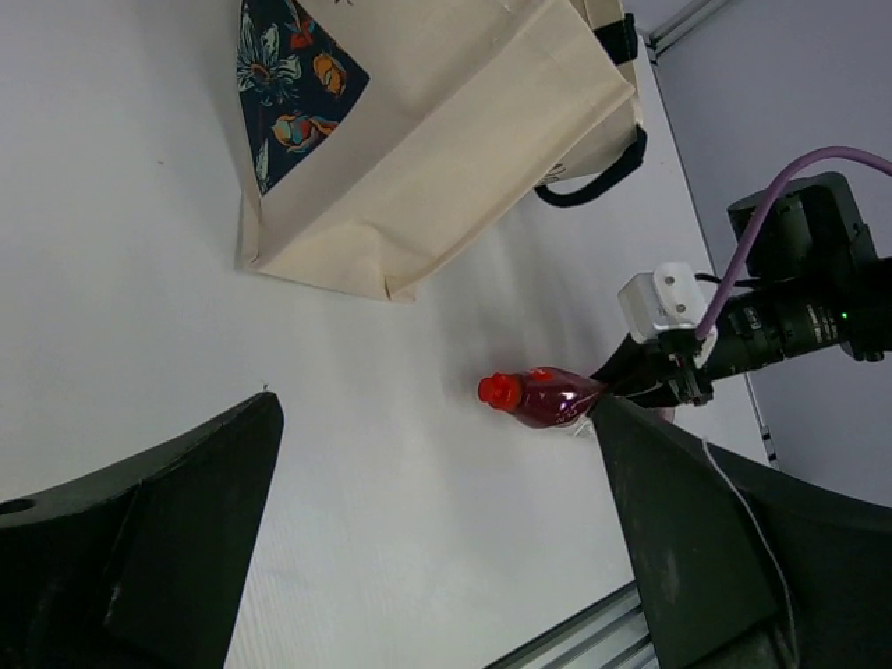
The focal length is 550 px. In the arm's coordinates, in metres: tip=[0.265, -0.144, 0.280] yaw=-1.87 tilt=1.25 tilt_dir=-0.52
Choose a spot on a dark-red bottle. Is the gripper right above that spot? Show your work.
Dark-red bottle: at (544, 396)
Where the gripper would land: (226, 471)
Gap right in the picture ≈ 0.225 m
Gap up in the picture ≈ 0.067 m
Picture right, in the arm's axes = (cos(yaw), sin(yaw)) = (cos(-1.87), sin(-1.87)) = (-0.295, -0.956)
Picture up, in the arm's axes = (-sin(yaw), cos(yaw)) = (0.956, -0.295)
Move = gap right * picture right + gap up * picture up = 0.225 * (-0.295, -0.956) + 0.067 * (0.956, -0.295) = (-0.002, -0.235) m
New position = tip + move = (0.265, -0.144) + (-0.002, -0.235) = (0.263, -0.379) m
Distance to move = sqrt((-0.002)^2 + (-0.235)^2) = 0.235 m
Lined up (within 0.02 m)? 0.235 >= 0.02, so no
